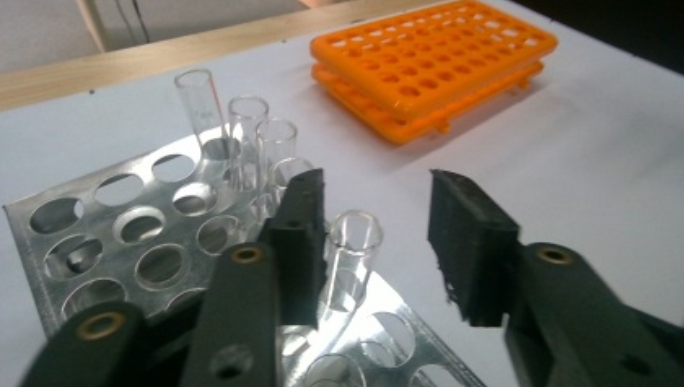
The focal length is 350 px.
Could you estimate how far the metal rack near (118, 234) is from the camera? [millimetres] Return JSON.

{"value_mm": 136}

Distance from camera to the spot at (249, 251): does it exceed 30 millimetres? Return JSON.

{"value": true}

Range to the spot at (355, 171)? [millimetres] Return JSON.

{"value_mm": 277}

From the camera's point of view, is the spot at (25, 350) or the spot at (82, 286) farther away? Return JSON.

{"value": "spot at (25, 350)"}

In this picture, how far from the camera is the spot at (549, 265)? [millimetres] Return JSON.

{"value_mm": 69}

